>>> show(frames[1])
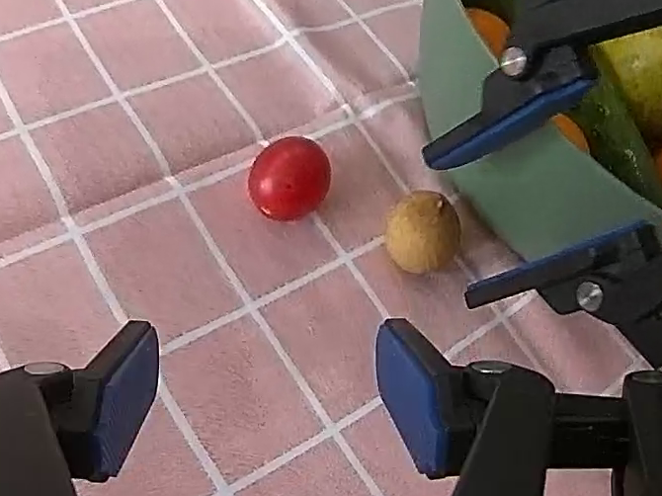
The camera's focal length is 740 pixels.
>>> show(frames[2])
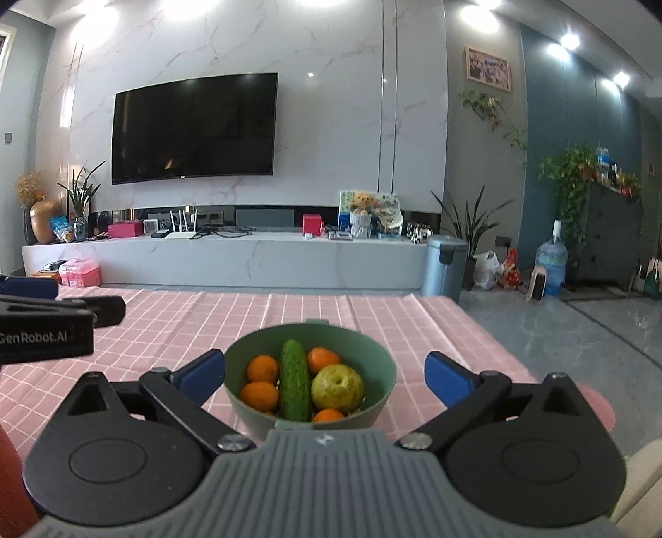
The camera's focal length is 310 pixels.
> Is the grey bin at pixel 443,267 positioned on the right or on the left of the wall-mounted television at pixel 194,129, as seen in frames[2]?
Right.
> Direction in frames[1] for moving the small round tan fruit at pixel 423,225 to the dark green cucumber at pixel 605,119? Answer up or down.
Up.
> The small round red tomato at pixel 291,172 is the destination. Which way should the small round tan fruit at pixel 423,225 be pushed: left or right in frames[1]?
Left.
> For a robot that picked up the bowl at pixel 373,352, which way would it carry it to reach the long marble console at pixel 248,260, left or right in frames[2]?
Left.
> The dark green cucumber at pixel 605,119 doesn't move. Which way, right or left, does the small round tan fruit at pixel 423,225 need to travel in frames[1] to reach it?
Right.
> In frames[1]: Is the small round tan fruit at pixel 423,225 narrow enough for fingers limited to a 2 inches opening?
Yes.
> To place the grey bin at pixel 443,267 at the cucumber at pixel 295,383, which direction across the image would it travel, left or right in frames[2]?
Left.
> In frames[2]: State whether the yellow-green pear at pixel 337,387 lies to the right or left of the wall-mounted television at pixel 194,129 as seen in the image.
Right.
